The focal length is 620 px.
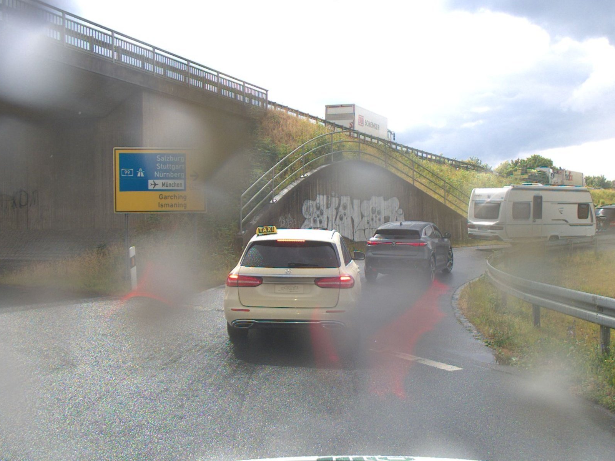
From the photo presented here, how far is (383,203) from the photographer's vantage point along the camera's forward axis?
91.7 feet

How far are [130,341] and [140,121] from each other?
16.1 metres

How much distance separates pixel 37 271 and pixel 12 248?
5909 mm

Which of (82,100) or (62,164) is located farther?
(62,164)

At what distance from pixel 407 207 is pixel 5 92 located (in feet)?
56.4

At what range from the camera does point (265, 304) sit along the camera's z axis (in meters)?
7.66

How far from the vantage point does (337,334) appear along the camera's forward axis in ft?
24.9

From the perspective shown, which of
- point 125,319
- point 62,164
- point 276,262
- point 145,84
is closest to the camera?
point 276,262

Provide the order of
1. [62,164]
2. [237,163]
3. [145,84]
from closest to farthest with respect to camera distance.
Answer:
[145,84]
[62,164]
[237,163]

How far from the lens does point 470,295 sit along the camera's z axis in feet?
38.7

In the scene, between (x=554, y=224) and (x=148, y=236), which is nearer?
(x=148, y=236)

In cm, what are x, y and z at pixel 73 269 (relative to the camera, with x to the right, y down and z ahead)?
(-676, 107, 1824)

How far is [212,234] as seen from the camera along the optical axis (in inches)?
855

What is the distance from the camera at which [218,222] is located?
2197 centimetres

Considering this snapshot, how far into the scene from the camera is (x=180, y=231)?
21.6 meters

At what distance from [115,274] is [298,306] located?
12.1 meters

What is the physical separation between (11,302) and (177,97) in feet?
43.7

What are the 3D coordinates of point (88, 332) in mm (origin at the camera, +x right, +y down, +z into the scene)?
(-5984, 2661, 17232)

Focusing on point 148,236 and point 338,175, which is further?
point 338,175

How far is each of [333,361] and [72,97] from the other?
1730 centimetres

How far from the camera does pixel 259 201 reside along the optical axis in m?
23.2

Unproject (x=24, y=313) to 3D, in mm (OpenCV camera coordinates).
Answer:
(-4933, 1376, 11038)

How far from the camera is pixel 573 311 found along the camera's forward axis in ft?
24.8
